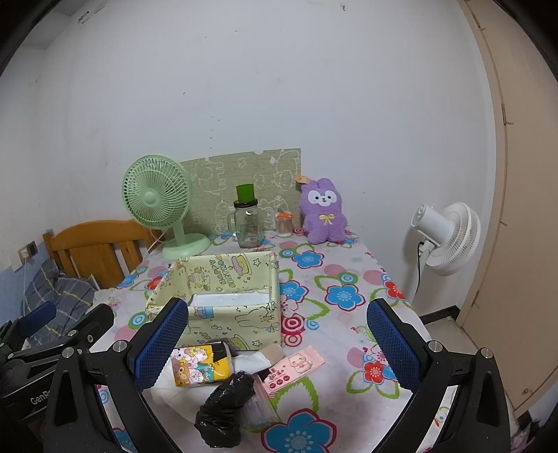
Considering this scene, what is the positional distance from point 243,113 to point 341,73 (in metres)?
0.375

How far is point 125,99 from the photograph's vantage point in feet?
1.789

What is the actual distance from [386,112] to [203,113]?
65.0 cm

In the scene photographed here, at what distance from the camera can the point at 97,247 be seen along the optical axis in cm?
75.4

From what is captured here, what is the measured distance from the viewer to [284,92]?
1.941ft

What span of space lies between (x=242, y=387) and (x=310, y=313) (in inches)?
7.95

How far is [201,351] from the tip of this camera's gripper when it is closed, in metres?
0.164

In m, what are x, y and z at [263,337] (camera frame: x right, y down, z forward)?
(-0.019, 0.140, 0.284)

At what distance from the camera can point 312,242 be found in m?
0.634

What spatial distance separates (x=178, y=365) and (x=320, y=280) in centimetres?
33.8

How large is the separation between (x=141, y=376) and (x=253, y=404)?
0.206 meters

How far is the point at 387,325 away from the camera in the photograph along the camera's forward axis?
8.0 cm

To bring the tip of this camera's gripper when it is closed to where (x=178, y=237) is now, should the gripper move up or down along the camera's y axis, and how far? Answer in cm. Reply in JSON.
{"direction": "up", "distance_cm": 4.0}

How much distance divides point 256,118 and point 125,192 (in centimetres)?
46.7

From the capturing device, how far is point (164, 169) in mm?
477

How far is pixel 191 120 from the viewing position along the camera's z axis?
0.617 metres

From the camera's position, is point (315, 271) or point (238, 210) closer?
point (315, 271)

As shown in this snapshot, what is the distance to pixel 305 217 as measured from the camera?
65.4 centimetres

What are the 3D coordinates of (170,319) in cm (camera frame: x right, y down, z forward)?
(-4.9, 3.7, 8.5)

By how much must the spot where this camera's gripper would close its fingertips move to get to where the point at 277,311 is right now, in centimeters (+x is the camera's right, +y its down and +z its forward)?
(-0.1, 5.7, 13.9)

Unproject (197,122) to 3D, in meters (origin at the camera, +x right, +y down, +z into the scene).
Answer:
(-0.274, -0.399, 0.620)

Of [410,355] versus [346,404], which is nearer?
[410,355]

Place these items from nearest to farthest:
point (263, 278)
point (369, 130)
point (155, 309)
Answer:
point (155, 309), point (263, 278), point (369, 130)

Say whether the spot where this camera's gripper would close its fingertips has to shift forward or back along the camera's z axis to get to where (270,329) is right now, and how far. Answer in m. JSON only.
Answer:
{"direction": "forward", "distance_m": 0.149}

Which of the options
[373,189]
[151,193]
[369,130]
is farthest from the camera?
[373,189]

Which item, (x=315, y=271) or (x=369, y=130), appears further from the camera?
(x=369, y=130)

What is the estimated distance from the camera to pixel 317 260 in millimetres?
541
